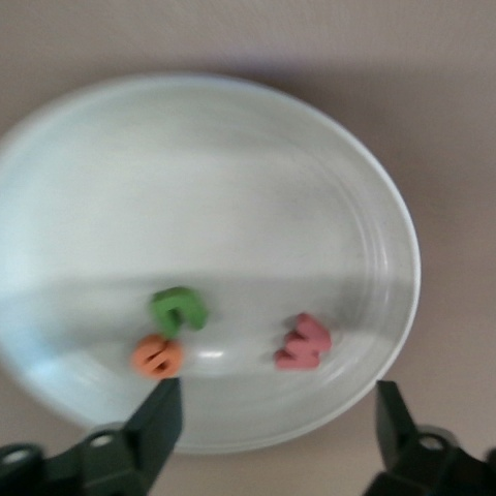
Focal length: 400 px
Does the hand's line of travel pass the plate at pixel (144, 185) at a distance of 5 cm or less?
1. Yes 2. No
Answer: 2
